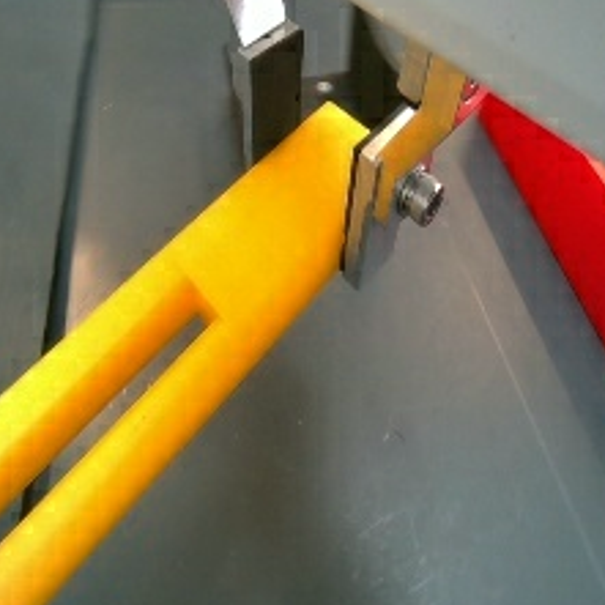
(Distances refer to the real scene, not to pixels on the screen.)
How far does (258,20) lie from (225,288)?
0.062 metres

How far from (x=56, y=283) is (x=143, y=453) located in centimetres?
19.5

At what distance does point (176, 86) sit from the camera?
1.169 feet

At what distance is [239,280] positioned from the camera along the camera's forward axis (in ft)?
0.394

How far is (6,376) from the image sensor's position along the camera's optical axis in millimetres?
205

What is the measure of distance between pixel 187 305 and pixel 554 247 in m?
0.249

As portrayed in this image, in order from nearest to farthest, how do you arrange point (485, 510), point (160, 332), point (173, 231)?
point (160, 332) < point (485, 510) < point (173, 231)

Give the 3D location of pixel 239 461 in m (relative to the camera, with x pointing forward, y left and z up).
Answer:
(0.211, 0.031, -0.059)

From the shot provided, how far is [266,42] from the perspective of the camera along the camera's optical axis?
0.420ft

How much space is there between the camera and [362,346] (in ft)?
0.797

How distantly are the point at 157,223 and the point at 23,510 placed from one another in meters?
0.148

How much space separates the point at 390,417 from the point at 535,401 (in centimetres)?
7.8

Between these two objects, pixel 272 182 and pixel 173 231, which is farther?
pixel 173 231

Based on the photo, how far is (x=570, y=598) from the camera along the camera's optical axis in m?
0.188

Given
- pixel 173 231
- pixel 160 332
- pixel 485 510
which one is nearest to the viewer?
pixel 160 332

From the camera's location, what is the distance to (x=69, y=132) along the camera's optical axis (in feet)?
1.011

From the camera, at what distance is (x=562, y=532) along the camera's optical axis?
0.655 ft

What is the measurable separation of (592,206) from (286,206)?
0.203m

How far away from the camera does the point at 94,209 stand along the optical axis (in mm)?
287

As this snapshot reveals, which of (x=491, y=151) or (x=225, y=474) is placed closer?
(x=225, y=474)

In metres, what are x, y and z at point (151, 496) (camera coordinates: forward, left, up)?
(0.204, 0.072, -0.070)

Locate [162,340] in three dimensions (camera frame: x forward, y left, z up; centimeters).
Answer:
(12.5, 4.1, -0.8)
